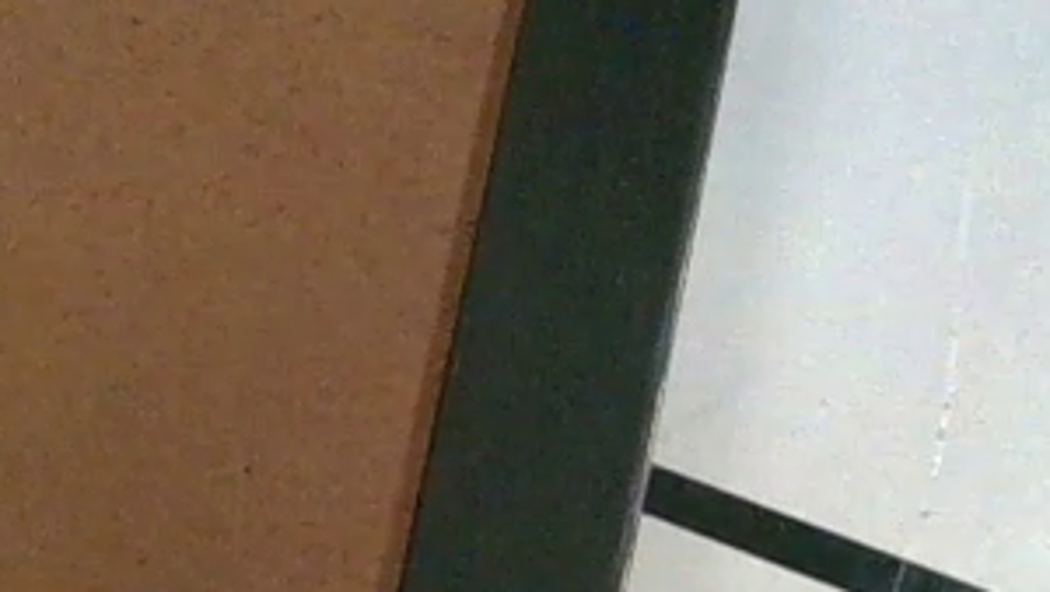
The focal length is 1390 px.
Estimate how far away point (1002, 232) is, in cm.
10.6
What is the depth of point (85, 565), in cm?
10.9
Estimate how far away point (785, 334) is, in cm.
10.8
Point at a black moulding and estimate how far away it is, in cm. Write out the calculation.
Position in the image: (558, 429)
Endpoints: (425, 475), (631, 516)
Apparent span = √((631 - 425)² + (516 - 475)²) = 210 px
True span ≈ 1.5 cm
Distance from the camera = focal length · true span / apparent span = 1390 · 1.5 / 210 = 9.9 cm
